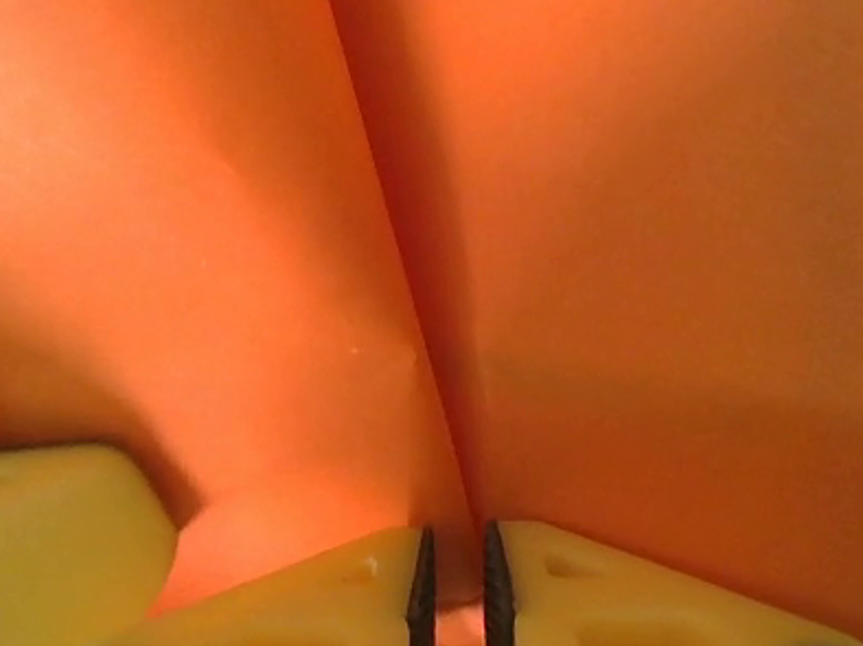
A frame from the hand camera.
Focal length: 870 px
Query: Estimate how far the paper near (x=662, y=154) sits to the left or right of the gripper tips. Answer in cm.
Result: 1.6 centimeters to the right
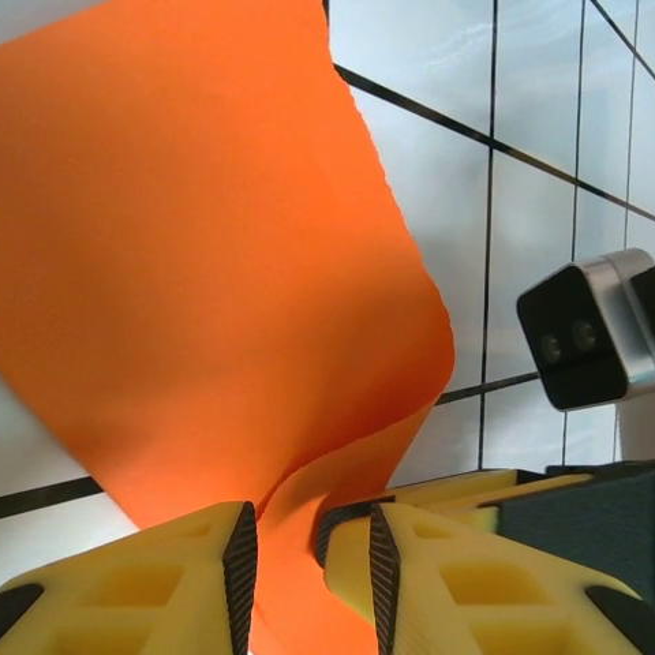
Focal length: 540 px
Query: Estimate how far the curved paper near (x=172, y=246) sits to the left or right of the gripper tips.
A) 3.0 centimeters to the right B) 3.0 centimeters to the left
Result: B
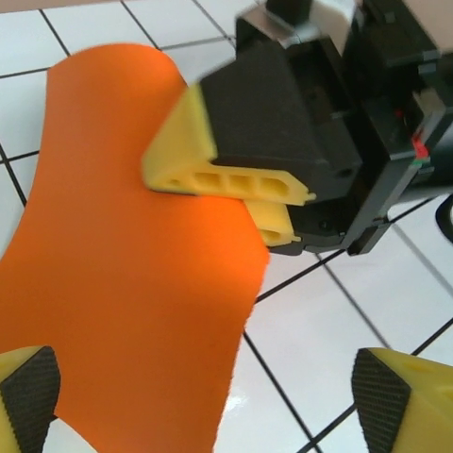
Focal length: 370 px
Query: Estimate how far the sheet near (x=117, y=255) sits to the left or right of the gripper tips.
A) 3.6 centimeters to the right B) 3.6 centimeters to the left
Result: B
